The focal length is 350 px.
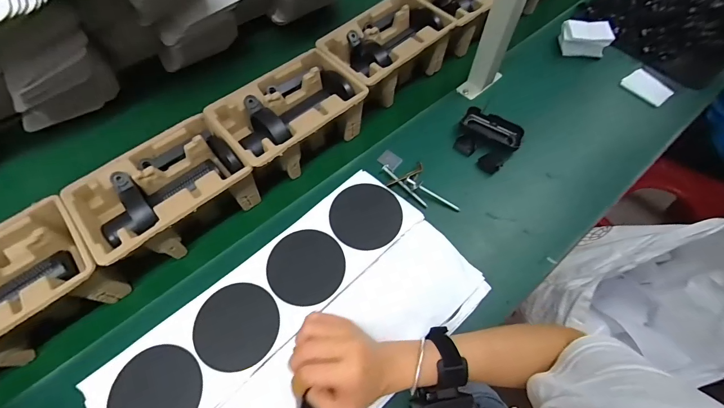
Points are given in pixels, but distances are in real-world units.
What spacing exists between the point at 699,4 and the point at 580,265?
0.574 metres

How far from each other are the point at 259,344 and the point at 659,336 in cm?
79.4

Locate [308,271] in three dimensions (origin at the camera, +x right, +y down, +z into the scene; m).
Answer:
(-0.066, 0.083, 0.428)

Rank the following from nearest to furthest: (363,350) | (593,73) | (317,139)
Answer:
1. (363,350)
2. (317,139)
3. (593,73)

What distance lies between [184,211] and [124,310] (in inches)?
7.54

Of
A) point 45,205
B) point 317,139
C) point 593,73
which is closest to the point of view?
point 45,205

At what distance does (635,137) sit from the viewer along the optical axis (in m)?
0.603

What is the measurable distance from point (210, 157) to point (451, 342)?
17.06 inches

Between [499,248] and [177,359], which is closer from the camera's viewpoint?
[177,359]

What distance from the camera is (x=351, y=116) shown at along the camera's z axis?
1.947 feet

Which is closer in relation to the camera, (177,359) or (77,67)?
(177,359)

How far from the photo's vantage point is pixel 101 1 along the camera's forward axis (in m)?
0.644

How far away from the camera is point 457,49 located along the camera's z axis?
0.720 metres

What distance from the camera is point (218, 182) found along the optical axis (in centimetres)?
47.9

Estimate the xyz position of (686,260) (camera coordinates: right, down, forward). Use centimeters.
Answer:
(68.0, 11.8, 72.7)

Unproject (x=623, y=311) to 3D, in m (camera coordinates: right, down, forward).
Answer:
(0.583, 0.241, 0.774)

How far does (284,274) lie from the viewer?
42.5 centimetres

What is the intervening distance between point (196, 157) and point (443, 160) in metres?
0.401

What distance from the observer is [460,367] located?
1.195 feet

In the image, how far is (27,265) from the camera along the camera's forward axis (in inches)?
18.25

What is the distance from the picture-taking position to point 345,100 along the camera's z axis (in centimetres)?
54.8

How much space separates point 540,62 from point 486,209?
0.427m
